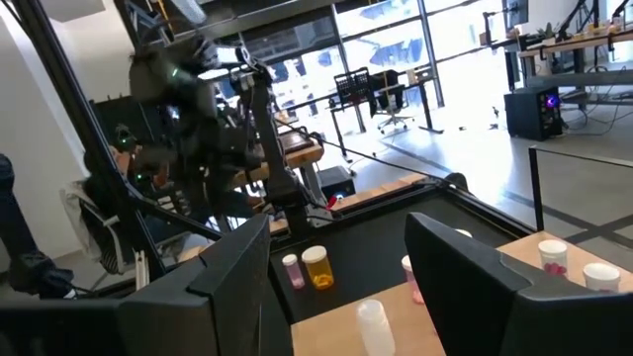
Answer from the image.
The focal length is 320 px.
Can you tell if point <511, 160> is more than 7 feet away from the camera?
Yes
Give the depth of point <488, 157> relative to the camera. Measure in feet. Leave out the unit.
10
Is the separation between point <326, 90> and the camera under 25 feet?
Yes
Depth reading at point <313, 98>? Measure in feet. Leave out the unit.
13
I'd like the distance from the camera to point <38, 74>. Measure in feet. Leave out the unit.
11
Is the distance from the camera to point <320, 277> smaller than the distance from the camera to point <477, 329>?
No
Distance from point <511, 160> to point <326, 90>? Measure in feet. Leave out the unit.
7
